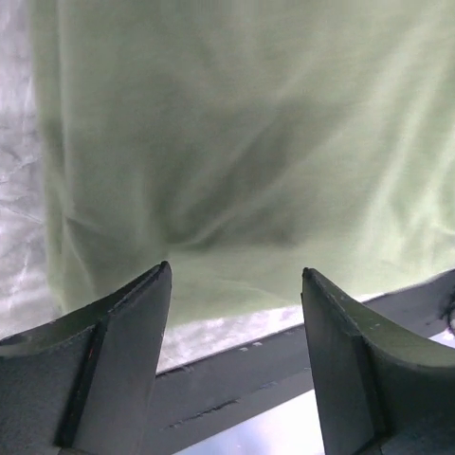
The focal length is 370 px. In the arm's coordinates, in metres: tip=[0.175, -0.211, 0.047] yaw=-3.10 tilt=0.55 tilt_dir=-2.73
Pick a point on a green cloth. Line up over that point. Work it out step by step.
Green cloth: at (247, 142)
Spot straight below the gripper: (213, 244)
Gap right in the image ≈ 0.018 m
Gap up in the image ≈ 0.043 m
Image right, in the arm's axes = (cos(yaw), sin(yaw)) = (cos(-3.10), sin(-3.10)) = (-0.999, -0.042)
Image up, in the arm's axes = (-sin(yaw), cos(yaw)) = (0.042, -0.999)
Move = gap right × image right + gap up × image up = 0.018 × (-0.999, -0.042) + 0.043 × (0.042, -0.999) = (-0.016, -0.044) m
New position = tip + move = (0.175, -0.211) + (-0.016, -0.044) = (0.159, -0.255) m
Distance to move = √((-0.016)² + (-0.044)²) = 0.047 m
Lined up before moving (within 0.02 m)? 0.047 ≥ 0.02, so no
